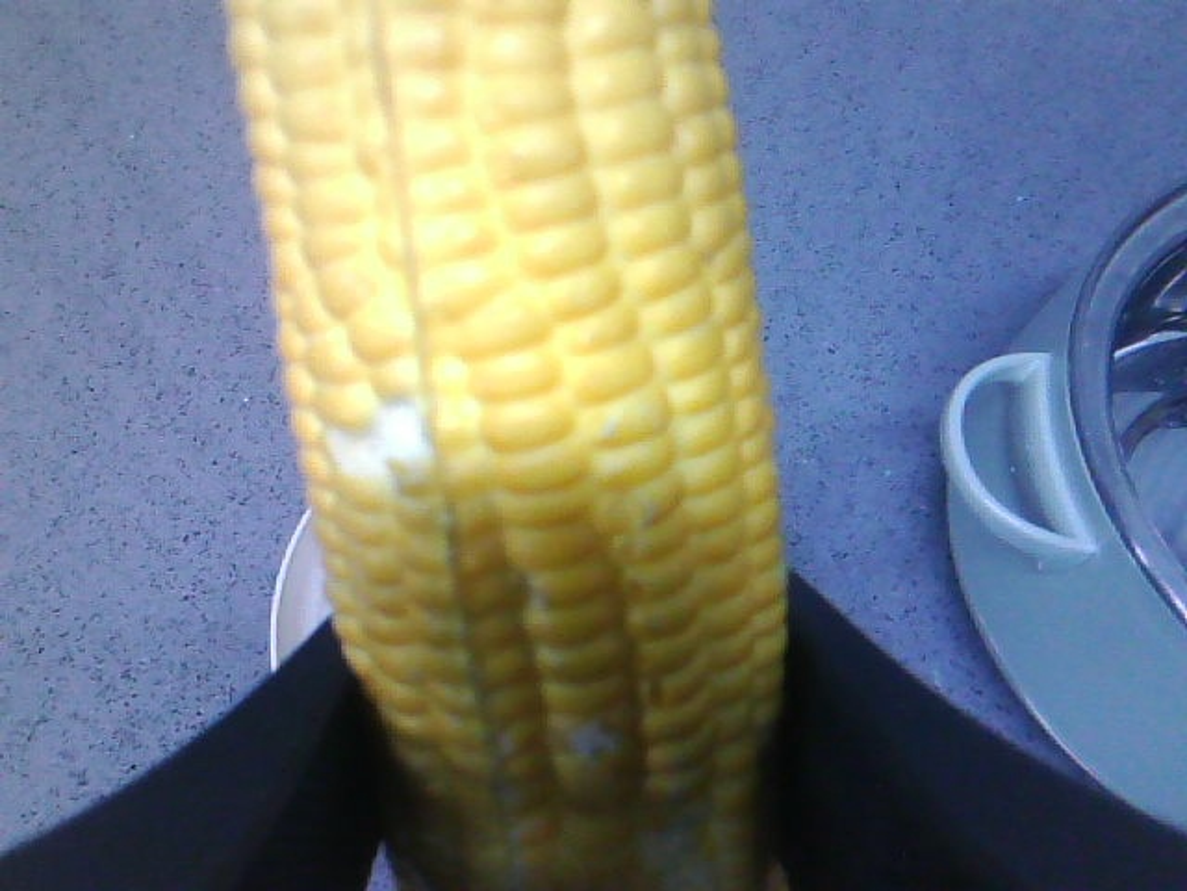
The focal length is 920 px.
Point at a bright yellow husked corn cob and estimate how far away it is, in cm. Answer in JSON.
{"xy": [501, 180], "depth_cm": 7.2}
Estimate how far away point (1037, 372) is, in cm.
31.0
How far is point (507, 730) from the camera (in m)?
0.087
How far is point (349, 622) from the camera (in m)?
0.091
